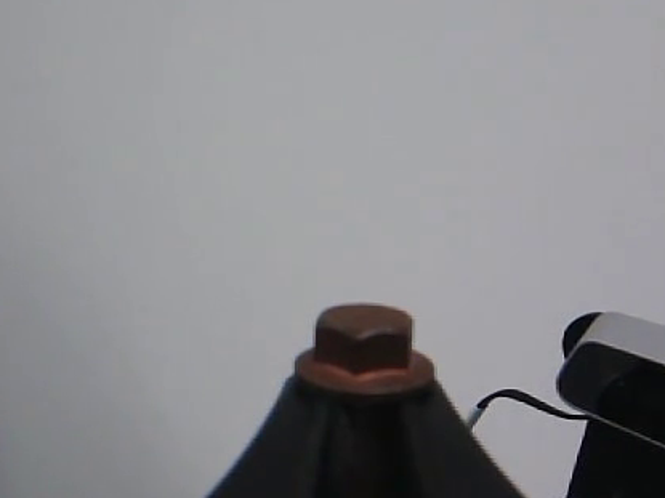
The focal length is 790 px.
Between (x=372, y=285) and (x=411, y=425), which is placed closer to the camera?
(x=411, y=425)

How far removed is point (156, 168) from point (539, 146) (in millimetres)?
349

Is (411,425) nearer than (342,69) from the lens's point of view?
Yes

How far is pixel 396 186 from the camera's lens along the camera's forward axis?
26.91 inches

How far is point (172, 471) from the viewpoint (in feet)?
2.724

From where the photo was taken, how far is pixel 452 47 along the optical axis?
0.637 meters

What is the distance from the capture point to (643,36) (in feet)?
1.895

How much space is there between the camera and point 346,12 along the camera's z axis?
659 mm

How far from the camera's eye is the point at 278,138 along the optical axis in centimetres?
70.7

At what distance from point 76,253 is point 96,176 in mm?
81

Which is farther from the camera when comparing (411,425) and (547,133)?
(547,133)

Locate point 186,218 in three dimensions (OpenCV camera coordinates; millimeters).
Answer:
(-137, -29, 747)

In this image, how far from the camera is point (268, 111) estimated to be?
2.305ft

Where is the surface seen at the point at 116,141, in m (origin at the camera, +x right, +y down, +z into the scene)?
(-0.203, -0.101, 0.744)

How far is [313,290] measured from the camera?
2.406 ft

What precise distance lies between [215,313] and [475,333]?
249 millimetres

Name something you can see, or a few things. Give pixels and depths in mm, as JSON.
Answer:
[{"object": "rust-brown bolt", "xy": [364, 341], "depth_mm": 103}]

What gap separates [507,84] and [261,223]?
0.254m
